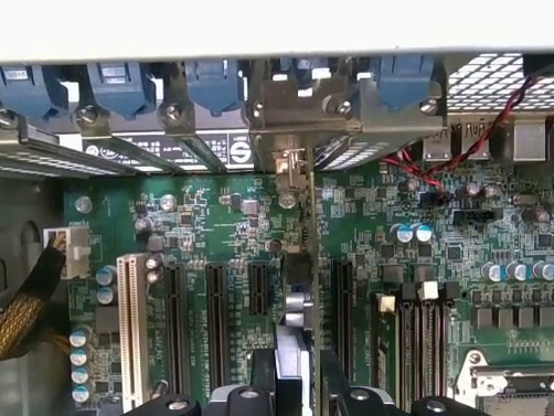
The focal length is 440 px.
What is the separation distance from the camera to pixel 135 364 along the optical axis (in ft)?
0.66

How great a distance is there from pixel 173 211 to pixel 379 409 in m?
0.14

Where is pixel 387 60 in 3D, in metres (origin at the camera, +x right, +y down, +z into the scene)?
(0.023, -0.030, 0.091)

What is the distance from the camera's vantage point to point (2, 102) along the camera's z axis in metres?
0.09

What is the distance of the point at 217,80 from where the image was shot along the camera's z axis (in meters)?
0.09

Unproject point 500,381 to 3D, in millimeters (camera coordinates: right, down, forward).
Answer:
(111, 86, 215)

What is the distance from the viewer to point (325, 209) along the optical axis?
0.21 meters

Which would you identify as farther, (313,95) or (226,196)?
(226,196)

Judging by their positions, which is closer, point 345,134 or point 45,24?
point 45,24

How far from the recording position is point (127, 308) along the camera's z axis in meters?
0.20

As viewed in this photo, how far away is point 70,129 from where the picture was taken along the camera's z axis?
10.5 cm

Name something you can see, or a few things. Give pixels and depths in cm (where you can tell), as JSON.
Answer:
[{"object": "thin green-and-black gpu", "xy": [293, 340]}, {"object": "green motherboard", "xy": [429, 235], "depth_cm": 20.9}]

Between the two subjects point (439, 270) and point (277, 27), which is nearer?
point (277, 27)

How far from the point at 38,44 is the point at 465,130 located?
0.603 ft

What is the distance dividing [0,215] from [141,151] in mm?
80

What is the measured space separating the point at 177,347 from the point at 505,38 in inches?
7.52

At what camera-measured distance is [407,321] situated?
215mm

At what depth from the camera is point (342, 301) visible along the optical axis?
8.32 inches
